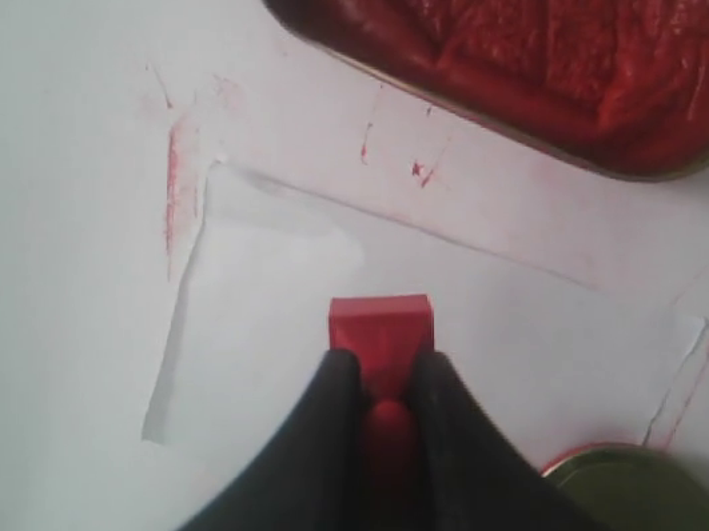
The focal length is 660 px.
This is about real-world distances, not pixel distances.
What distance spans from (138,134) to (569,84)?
4.94 inches

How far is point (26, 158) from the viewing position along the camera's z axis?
8.33 inches

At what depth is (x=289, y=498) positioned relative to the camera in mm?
80

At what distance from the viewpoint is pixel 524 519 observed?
71 mm

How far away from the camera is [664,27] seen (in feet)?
0.526

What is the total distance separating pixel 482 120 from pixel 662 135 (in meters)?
0.044

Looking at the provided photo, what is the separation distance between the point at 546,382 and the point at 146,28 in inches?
6.11

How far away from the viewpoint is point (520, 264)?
185 millimetres

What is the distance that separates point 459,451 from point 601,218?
0.112 metres

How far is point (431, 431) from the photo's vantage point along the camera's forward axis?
94 mm

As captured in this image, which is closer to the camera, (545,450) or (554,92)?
(554,92)

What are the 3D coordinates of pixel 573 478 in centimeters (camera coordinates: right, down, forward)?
(6.3, 6.2, 19.1)

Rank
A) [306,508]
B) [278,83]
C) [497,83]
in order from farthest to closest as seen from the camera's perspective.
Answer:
[278,83], [497,83], [306,508]

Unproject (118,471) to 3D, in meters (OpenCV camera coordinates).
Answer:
(-0.080, 0.070, 0.228)

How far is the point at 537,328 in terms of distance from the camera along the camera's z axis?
187mm

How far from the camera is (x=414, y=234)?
190 millimetres

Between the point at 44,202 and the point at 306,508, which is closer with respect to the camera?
the point at 306,508
